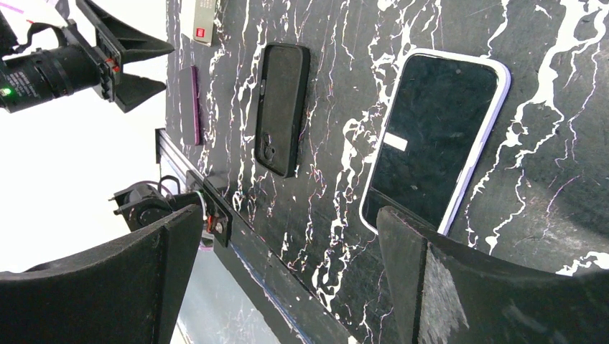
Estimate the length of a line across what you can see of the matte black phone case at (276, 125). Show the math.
Actual size ≈ 15.2 cm
Edge pixels: (271, 169), (288, 44)
Apparent size = sqrt((288 - 271)^2 + (169 - 44)^2) = 126 px
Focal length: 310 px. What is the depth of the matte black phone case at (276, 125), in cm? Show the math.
Distance = focal length * actual size / apparent size = 310 * 15.2 / 126 = 37.4 cm
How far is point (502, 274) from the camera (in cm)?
6.4
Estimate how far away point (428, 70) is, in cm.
21.7
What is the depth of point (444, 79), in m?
0.209
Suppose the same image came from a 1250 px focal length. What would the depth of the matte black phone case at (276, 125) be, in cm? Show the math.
Distance = focal length * actual size / apparent size = 1250 * 15.2 / 126 = 150.8 cm
